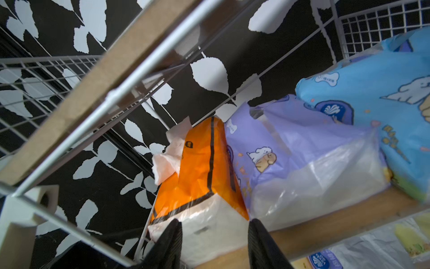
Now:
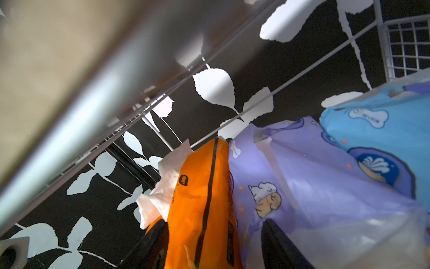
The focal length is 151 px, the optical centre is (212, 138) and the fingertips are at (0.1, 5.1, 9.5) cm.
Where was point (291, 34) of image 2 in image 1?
[274, 26]
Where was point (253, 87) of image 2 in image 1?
[244, 73]
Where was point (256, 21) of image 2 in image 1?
[244, 13]
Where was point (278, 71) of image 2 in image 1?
[264, 58]
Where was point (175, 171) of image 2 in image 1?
[181, 138]
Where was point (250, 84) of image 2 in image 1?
[241, 71]
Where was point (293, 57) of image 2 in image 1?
[276, 45]
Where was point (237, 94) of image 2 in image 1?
[230, 80]
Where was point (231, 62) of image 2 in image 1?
[224, 52]
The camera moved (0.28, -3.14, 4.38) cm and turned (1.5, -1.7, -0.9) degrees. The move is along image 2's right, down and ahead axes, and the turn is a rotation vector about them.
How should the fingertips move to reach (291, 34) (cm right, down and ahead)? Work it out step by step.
Match in image 1: (274, 26)
Lens distortion: small
Without the rotation = (274, 26) rotated by (-1.5, 1.7, 0.9) degrees = (280, 32)
Disparity in x = 280 - 291 = -11 px
Pixels from centre = 280 - 212 = 68 px
Depth = (focal length · move right - pixels from centre · move ahead) / disparity = (151 · 0.28 - 68 · 4.38) / (-11) = (42.28 - 297.84) / (-11) = -255.56 / (-11) = 23.2 cm
Right of the camera ≈ 12.1 cm
Down from the camera ≈ -14.9 cm
From the fingertips = (right, down, depth) - fingertips = (12.1, -14.9, 23.2) - (0.1, 5.1, 9.5) = (12.0, -20.0, 13.7) cm
Would the fingertips close on that exact spot? no
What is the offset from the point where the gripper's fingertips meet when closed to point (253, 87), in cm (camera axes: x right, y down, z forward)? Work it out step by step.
Match in image 1: (244, 73)
Lens distortion: small
Without the rotation = (244, 73) rotated by (-1.5, 1.7, 0.9) degrees = (249, 78)
Disparity in y = 78 - 87 = -9 px, too small to triangulate
Estimated depth ≈ 29.5 cm
Right of the camera ≈ 7.9 cm
Down from the camera ≈ -9.3 cm
From the fingertips = (right, down, depth) - fingertips = (7.9, -9.3, 29.5) - (0.1, 5.1, 9.5) = (7.8, -14.4, 20.0) cm
Would the fingertips close on that exact spot? no
